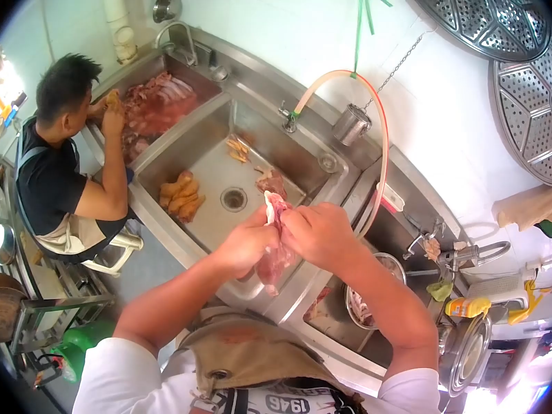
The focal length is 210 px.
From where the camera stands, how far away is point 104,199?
0.489 meters

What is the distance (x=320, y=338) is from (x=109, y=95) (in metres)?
1.146

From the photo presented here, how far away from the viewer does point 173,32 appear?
0.793 m

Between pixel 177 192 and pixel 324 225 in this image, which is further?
pixel 177 192

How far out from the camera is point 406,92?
17.89 inches

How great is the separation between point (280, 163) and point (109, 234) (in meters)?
0.780

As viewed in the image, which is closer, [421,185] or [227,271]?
[227,271]

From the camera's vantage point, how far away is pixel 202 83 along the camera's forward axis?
3.493 feet

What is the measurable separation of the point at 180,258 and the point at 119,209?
249mm

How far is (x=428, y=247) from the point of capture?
739 millimetres

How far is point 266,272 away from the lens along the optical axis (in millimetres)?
316

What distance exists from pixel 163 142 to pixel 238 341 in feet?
2.059

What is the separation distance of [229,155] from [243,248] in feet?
2.589

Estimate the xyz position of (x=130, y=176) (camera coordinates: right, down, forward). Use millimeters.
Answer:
(-504, -103, 605)

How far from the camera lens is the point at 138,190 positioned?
566 mm

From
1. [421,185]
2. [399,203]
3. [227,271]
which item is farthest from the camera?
[399,203]

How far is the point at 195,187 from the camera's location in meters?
0.882

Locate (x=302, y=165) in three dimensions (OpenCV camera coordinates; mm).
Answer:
(114, -178, 903)

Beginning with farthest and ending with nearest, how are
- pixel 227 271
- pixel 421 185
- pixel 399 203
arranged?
1. pixel 399 203
2. pixel 421 185
3. pixel 227 271

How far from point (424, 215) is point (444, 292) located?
1.169 feet

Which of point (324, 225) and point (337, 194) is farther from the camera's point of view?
point (337, 194)

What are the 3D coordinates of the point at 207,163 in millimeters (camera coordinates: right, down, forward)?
(-332, -206, 975)

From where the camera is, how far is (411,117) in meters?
0.501
